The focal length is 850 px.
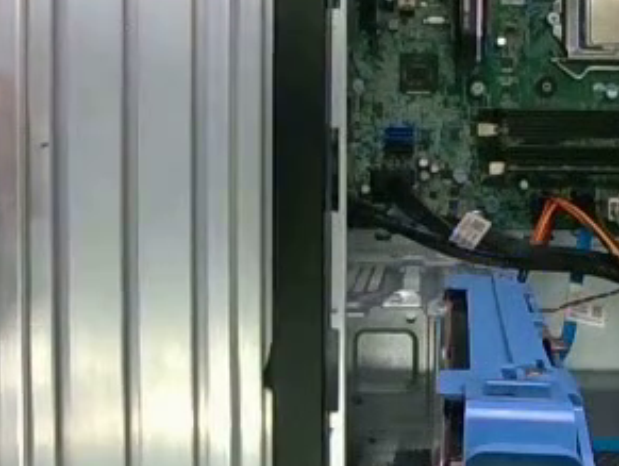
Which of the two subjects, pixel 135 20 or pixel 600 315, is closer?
pixel 600 315

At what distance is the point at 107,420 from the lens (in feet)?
1.72

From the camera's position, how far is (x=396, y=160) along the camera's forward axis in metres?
0.47

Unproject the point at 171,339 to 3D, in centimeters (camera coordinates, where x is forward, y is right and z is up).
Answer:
(51.4, -7.7, -6.1)

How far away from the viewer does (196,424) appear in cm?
51.8

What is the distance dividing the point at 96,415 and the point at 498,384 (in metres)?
0.42

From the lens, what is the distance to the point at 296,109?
1.035ft

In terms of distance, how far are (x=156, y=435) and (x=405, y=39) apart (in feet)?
0.89

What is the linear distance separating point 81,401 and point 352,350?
160 millimetres

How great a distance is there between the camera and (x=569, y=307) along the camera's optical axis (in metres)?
0.42

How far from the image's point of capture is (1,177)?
0.52 metres

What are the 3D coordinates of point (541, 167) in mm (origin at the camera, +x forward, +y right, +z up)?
(451, 127, 36)

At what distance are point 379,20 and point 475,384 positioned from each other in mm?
345

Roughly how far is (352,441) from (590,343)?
0.15 m

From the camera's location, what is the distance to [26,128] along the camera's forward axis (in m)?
0.52

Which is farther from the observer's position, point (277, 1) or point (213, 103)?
point (213, 103)

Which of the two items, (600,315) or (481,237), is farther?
(600,315)

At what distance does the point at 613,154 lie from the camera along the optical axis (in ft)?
1.46

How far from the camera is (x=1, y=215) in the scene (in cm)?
52.0

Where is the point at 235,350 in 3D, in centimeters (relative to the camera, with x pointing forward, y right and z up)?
(51.3, -4.1, -6.7)

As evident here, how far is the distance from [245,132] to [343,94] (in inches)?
7.34

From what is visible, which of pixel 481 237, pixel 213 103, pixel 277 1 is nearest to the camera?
pixel 277 1

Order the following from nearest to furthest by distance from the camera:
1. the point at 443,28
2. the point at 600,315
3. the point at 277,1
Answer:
the point at 277,1
the point at 600,315
the point at 443,28
